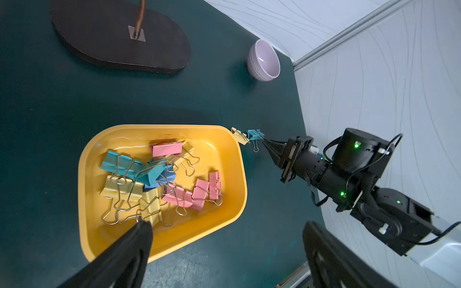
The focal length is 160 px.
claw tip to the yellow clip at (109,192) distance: 20.5 cm.
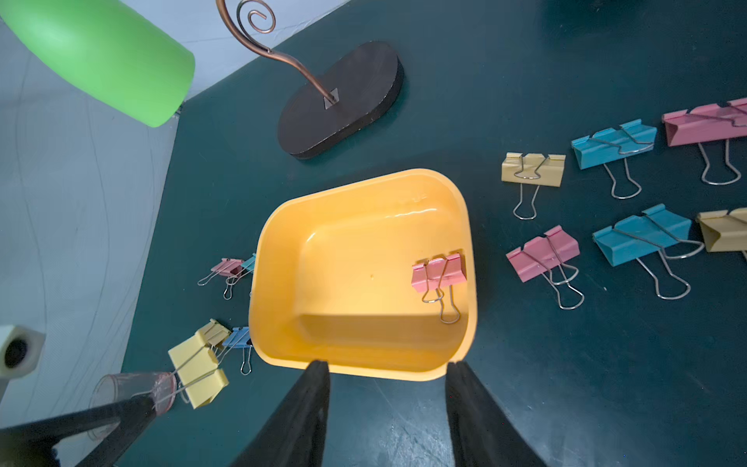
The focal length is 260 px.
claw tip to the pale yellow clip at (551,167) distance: 23.7 cm.
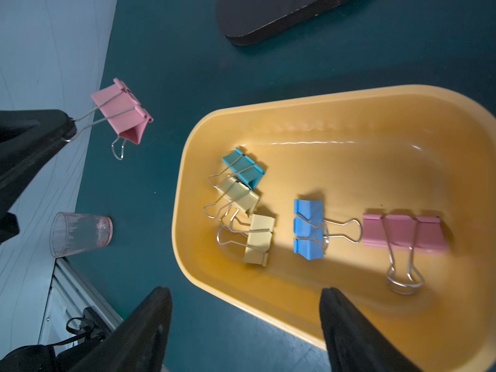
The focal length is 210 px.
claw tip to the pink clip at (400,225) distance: 14.9 cm.
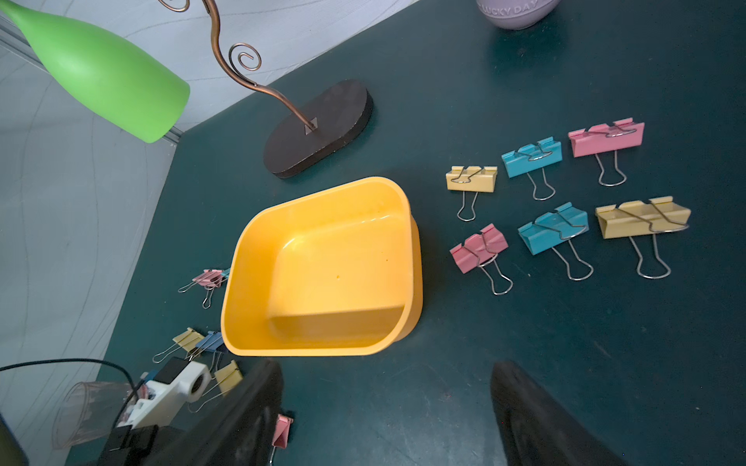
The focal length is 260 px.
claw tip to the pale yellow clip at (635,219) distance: 25.4 cm.
